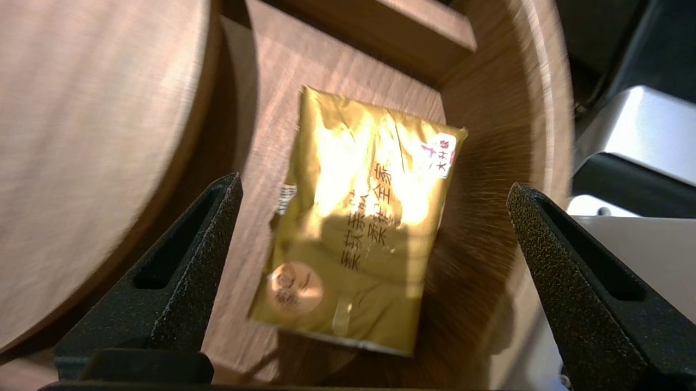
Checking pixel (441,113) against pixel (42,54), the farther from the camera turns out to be pixel (441,113).
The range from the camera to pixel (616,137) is 248 mm.
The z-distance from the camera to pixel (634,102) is 250 mm.
